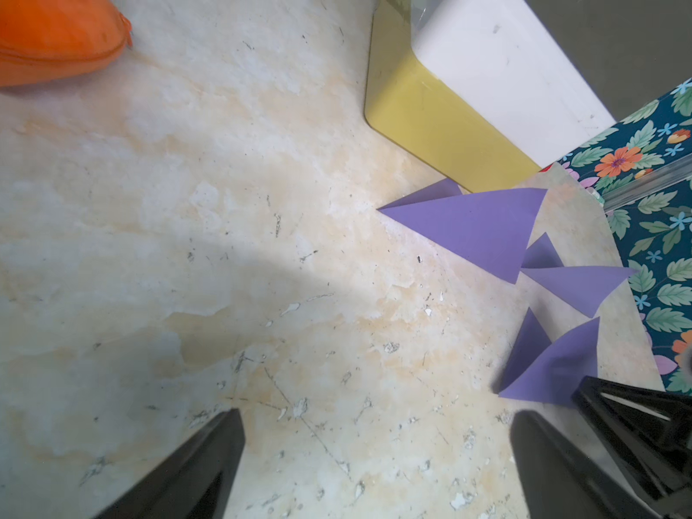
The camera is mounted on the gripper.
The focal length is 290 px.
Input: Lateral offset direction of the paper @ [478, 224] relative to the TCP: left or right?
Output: Going by the photo, right.
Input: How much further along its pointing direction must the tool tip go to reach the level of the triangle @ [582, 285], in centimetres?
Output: 28 centimetres from the fingertips.
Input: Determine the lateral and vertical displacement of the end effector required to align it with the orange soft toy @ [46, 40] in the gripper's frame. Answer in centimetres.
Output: It's 14 centimetres to the left and 11 centimetres up in the gripper's frame.
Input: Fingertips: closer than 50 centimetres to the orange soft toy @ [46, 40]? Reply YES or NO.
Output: YES
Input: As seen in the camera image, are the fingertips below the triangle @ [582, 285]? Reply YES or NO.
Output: YES.
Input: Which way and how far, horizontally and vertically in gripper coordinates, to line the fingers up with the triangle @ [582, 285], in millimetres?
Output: The sideways and vertical offset from the gripper's axis to the triangle @ [582, 285] is 271 millimetres to the right and 119 millimetres down.
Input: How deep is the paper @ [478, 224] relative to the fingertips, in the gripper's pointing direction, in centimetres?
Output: 20 centimetres or so.
